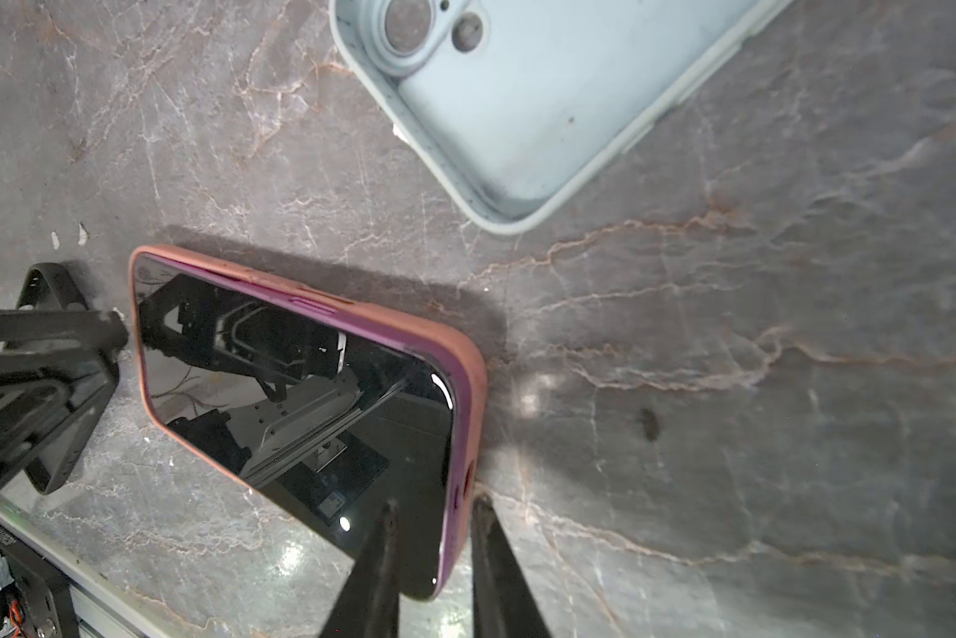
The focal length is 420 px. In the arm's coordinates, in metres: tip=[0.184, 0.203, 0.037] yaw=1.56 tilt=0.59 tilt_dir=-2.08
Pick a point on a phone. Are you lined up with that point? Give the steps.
Phone: pixel (325, 394)
Where the gripper would land: (451, 501)
Error right in the picture ≈ -0.040 m
Error up in the picture ≈ 0.018 m
Picture right, in the arm's axes = (cos(yaw), sin(yaw)) = (cos(1.56), sin(1.56)) = (0.011, 1.000)
Picture up, in the arm's axes = (-sin(yaw), cos(yaw)) = (-1.000, 0.011)
Move = error right × picture right + error up × picture up = -0.040 × (0.011, 1.000) + 0.018 × (-1.000, 0.011) = (-0.018, -0.040) m
New position = tip + move = (0.184, 0.203) + (-0.018, -0.040) = (0.166, 0.163) m
Distance to move = √((-0.018)² + (-0.040)²) = 0.044 m
Lined up (within 0.02 m)? 0.044 ≥ 0.02, so no
